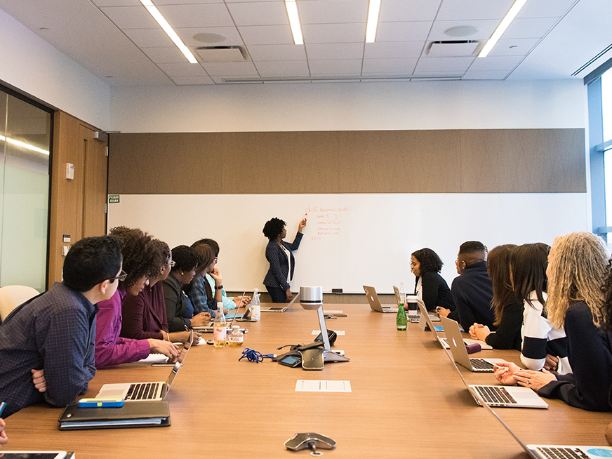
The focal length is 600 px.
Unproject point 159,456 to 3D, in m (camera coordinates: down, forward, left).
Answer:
(0.62, 1.68, 0.40)

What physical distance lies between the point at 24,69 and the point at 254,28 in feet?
7.38

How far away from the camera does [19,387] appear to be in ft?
6.90

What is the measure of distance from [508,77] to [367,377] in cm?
591

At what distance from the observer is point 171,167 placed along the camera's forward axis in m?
7.77

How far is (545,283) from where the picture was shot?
310 cm

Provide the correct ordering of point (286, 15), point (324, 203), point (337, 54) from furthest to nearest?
point (324, 203) > point (337, 54) > point (286, 15)

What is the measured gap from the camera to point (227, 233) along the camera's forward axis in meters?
7.73

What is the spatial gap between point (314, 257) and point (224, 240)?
1.18m

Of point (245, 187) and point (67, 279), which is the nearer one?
point (67, 279)

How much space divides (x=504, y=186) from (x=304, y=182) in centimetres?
247

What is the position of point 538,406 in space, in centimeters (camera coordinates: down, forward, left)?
(62, 221, -81)

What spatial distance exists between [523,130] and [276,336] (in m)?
5.12

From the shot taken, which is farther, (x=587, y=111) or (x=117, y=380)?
(x=587, y=111)

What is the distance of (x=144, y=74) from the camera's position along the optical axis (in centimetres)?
719

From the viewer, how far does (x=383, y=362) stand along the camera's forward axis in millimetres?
3067

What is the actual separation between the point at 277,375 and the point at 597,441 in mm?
1316

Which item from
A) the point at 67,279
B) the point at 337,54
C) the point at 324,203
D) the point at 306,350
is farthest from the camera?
the point at 324,203

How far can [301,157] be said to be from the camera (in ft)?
25.3

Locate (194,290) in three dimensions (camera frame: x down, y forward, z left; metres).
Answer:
(0.49, 4.93, 0.91)

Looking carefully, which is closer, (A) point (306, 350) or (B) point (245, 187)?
(A) point (306, 350)

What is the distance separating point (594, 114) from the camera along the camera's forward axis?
7533 millimetres

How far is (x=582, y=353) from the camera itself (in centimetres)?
217
